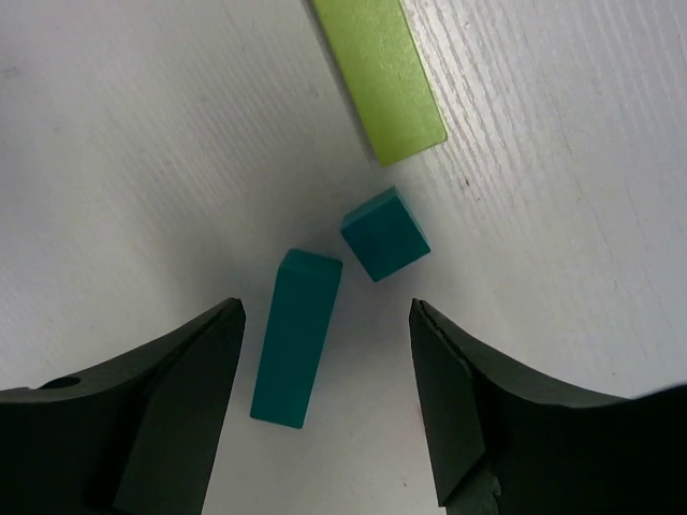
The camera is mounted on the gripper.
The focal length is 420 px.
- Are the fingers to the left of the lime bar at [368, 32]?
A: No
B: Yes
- B
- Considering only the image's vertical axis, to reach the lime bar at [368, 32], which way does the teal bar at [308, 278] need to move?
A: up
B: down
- A
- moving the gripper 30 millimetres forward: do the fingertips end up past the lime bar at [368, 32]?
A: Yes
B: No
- B
